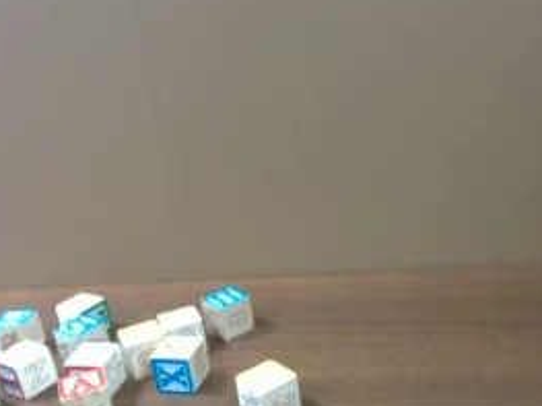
Input: If only the right half of the picture were blacked out, would the bird cube located at (23,363) be mostly blacked out too?
Output: No
Input: If this image were projected onto a thin translucent screen, which side of the pale cube located at (180,357) would the bird cube located at (23,363) seem to be on, right or left, to someone standing behind the screen?
Output: Right
